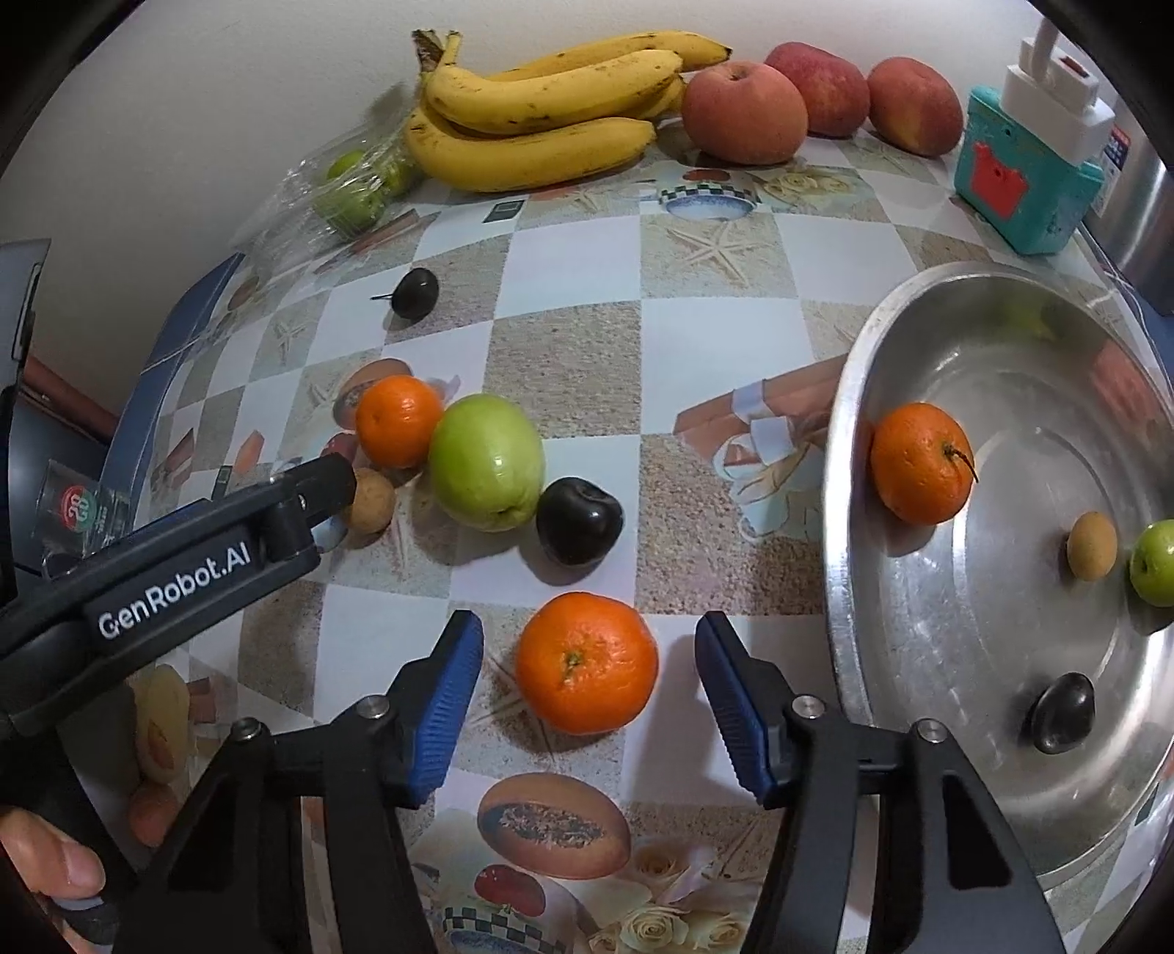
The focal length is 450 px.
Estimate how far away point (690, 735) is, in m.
0.119
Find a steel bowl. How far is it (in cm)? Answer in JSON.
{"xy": [955, 621], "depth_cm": 10.4}
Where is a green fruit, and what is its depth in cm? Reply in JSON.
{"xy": [486, 461], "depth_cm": 12.6}
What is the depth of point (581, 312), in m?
0.173
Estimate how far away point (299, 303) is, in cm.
24.5
